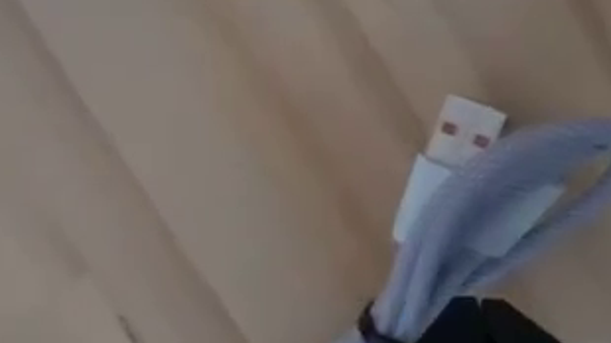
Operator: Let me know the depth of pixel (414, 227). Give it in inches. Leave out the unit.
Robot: 4.2
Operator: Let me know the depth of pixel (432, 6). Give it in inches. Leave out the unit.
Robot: 4.6
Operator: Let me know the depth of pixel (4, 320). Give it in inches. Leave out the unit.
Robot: 6.1
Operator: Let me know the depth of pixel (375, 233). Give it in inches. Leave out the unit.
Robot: 4.9
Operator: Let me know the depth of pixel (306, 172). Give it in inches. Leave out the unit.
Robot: 5.0
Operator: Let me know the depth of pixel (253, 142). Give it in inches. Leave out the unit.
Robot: 5.1
